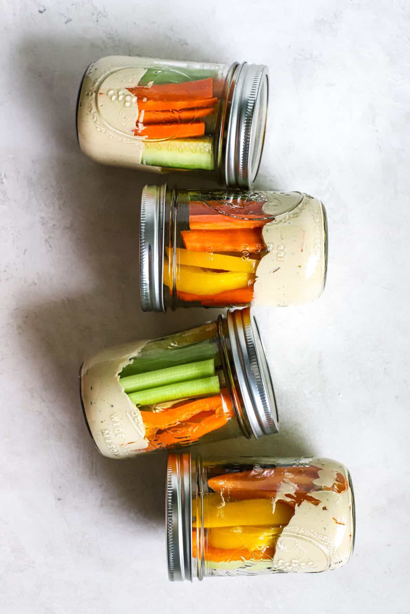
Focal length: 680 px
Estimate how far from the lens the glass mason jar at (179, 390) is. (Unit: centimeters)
The glass mason jar at (179, 390) sits about 46.4 cm away.
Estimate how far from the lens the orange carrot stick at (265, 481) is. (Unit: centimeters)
The orange carrot stick at (265, 481) sits about 48.4 cm away.
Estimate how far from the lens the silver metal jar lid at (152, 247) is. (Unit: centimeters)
The silver metal jar lid at (152, 247) sits about 47.1 cm away.
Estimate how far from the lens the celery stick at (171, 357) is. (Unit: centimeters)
The celery stick at (171, 357) sits about 47.5 cm away.
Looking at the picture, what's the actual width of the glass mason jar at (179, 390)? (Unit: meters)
Looks like 0.076 m.
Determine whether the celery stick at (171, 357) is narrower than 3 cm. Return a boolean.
true
